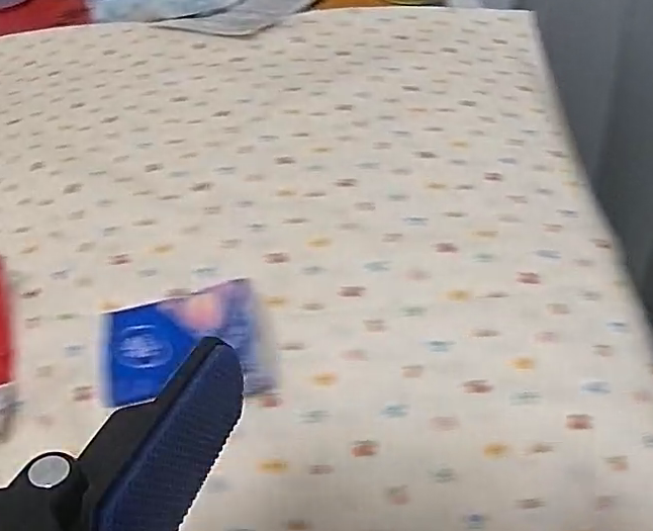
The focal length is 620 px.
### Quick one: depth of the spot at <92, 164>?
A: 0.86 meters
B: 0.40 meters
C: 0.19 meters
B

### Work out how far the spot at <651, 43> is from the camera's viewpoint.
A: 2.58 meters
B: 0.55 meters
C: 0.92 meters
D: 1.54 meters
B

### Does the camera see the spot at <78, 121> at a greater distance than the spot at <626, 226>?
A: Yes
B: No
B

### closer one? the spot at <525, 367> / the spot at <584, 461>
A: the spot at <584, 461>
B: the spot at <525, 367>
A

### depth from camera for the spot at <415, 321>
A: 0.55 meters
B: 0.29 meters
B

